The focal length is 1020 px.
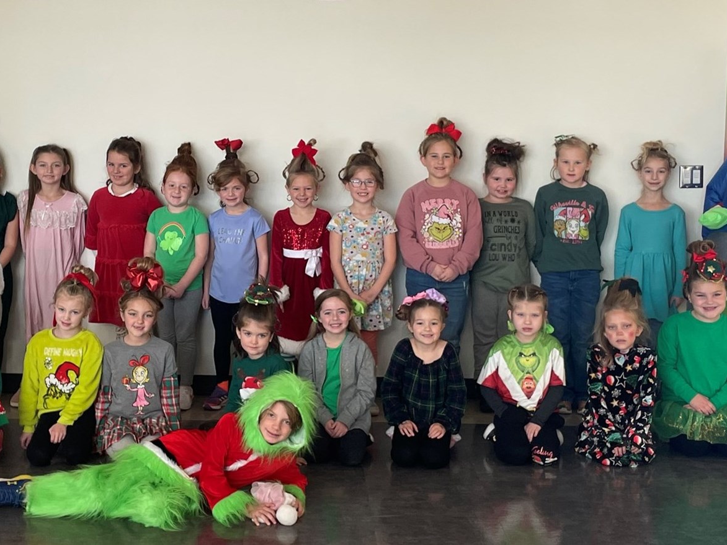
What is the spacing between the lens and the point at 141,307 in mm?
4014

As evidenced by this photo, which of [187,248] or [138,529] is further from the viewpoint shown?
[187,248]

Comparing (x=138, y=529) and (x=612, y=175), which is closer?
(x=138, y=529)

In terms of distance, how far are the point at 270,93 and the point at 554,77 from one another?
55.2 inches

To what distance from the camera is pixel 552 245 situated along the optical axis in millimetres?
5015

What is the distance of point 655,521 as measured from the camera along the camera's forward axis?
357 cm

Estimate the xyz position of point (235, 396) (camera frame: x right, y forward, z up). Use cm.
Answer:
(-51, 405, -50)

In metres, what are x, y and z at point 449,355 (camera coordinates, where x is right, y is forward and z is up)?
(0.35, 4.23, -0.34)

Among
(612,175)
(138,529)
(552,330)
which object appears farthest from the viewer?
(612,175)

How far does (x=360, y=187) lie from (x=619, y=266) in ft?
4.37

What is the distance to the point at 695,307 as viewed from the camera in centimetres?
449

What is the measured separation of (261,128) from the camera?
5.07 meters

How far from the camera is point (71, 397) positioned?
4.09 meters

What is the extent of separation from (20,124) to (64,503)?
2325mm

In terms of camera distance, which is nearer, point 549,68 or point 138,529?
point 138,529

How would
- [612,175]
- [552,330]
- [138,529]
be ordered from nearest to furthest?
[138,529] < [552,330] < [612,175]

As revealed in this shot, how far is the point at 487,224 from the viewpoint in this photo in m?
5.04

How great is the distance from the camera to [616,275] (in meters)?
5.10

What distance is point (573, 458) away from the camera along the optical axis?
4271 millimetres

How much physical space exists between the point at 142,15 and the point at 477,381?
2.42m

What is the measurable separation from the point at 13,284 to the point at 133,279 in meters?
1.42

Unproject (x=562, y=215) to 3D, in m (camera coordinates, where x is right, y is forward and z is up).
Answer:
(0.96, 5.00, 0.28)

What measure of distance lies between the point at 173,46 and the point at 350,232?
1.29 meters
